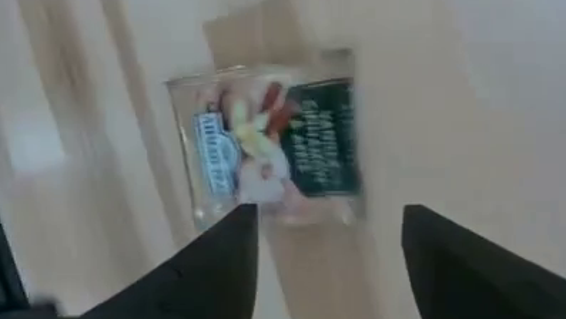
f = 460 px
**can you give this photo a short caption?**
gripper above a small packet

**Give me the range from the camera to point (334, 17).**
16.5 centimetres

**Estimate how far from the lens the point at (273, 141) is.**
17.8 centimetres

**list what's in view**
a small printed packet, a pale wood-look surface and two dark gripper fingers.

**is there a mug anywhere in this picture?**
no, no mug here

